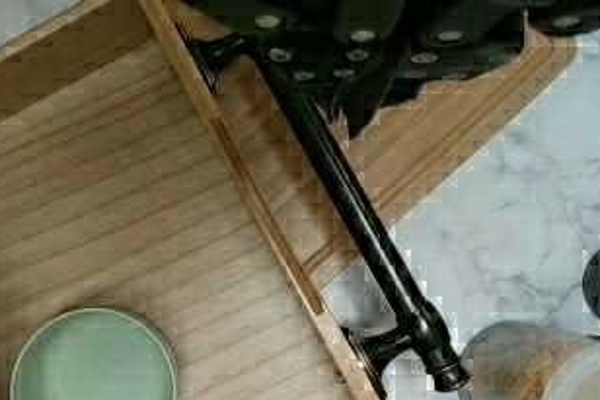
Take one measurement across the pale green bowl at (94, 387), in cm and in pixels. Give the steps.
Real size ≈ 11.6 cm
Opposite edges: (10, 388), (176, 388)
Size in the image = 176 - 10 = 166 px
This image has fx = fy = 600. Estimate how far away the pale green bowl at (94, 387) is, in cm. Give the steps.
Distance from the camera = focal length · real size / size in the image = 600 · 11.6 / 166 = 41.9 cm
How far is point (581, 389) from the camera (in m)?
0.334
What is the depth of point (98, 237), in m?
0.460
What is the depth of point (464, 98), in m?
0.472
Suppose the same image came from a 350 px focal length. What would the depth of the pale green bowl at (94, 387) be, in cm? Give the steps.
Distance from the camera = focal length · real size / size in the image = 350 · 11.6 / 166 = 24.5 cm
